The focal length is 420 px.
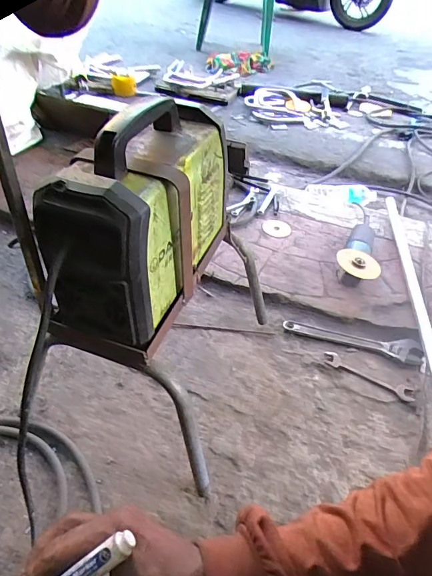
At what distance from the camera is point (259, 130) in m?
1.78

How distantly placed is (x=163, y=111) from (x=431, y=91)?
2.49 metres

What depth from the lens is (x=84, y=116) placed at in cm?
128.9

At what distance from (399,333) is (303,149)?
3.442 ft

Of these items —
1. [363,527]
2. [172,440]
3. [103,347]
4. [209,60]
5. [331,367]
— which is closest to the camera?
[363,527]

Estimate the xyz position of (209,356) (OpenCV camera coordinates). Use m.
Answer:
(-0.012, 0.132, 0.819)

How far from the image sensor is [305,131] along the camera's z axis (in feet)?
5.91

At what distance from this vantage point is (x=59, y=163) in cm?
122.0

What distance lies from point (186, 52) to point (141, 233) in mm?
2313

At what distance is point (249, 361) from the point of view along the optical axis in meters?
0.82

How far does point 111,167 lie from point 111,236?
84mm

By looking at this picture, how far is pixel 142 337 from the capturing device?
51.1 cm

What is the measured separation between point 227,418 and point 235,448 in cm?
5.5

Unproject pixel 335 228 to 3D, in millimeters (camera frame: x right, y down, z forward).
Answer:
(325, -163, 1155)

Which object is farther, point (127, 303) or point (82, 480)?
point (82, 480)

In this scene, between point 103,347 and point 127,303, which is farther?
point 103,347

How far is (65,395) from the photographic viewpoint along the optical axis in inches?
28.93

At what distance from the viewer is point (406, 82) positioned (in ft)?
7.84

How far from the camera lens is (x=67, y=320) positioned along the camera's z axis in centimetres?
52.3

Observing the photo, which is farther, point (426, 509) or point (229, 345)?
point (229, 345)

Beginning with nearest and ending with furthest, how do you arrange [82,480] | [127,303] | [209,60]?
1. [127,303]
2. [82,480]
3. [209,60]

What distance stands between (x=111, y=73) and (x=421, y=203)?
4.592 feet

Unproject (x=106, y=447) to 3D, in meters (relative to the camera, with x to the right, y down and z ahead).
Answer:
(-0.175, 0.253, 0.672)
